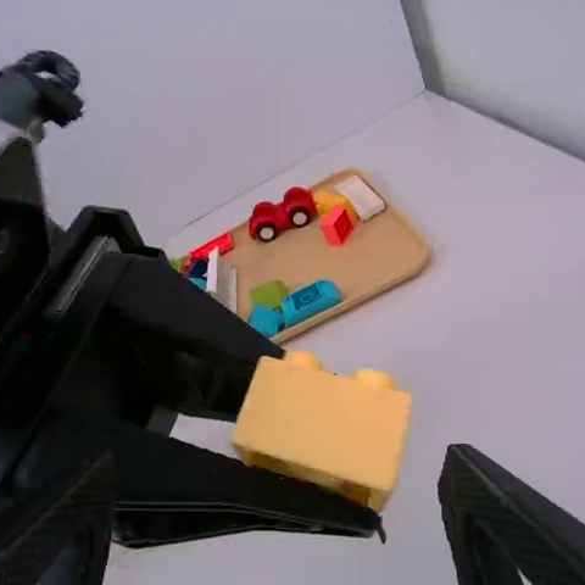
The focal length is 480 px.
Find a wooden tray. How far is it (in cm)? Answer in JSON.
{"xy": [385, 252], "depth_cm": 51.2}
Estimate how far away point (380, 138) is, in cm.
72.3
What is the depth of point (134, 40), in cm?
64.9
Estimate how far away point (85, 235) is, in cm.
14.3
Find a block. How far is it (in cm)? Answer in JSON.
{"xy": [315, 425], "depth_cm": 9.4}
